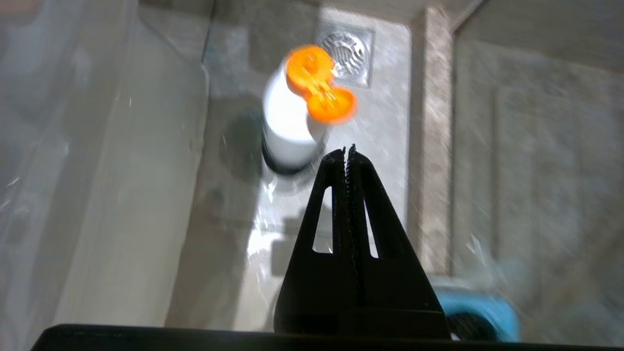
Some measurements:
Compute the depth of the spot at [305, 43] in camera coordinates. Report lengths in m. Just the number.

0.496

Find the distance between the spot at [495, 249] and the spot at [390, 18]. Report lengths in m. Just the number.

0.397

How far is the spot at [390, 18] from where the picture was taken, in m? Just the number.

0.512

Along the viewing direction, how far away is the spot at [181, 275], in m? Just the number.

0.404

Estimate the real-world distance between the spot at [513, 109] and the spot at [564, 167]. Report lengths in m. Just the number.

0.125

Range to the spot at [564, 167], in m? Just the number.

0.501

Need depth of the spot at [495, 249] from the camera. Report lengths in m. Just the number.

0.452

